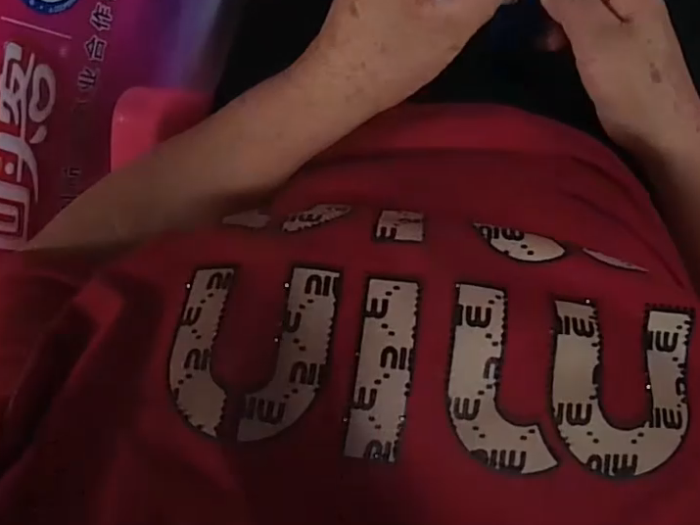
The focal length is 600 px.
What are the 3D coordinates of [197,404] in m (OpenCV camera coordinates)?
(-0.043, 0.041, 0.164)

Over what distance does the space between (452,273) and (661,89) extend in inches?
5.43

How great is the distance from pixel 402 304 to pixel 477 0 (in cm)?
15.3

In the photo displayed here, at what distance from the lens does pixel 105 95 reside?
49.9cm

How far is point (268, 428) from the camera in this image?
163mm

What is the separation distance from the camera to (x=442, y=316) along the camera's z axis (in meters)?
0.176

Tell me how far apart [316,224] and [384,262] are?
27 millimetres

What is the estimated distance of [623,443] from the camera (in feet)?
0.506

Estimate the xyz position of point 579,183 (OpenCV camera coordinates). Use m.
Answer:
(0.100, -0.032, 0.247)

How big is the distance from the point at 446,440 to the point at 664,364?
0.072m

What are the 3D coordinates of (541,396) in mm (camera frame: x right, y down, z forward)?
(54, 40, 165)

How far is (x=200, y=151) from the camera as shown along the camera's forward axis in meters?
0.268

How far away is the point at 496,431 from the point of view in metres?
0.166

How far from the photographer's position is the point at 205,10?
0.609 metres

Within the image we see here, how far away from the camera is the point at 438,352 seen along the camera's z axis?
0.172 metres

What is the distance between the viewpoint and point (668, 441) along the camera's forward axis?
0.153m
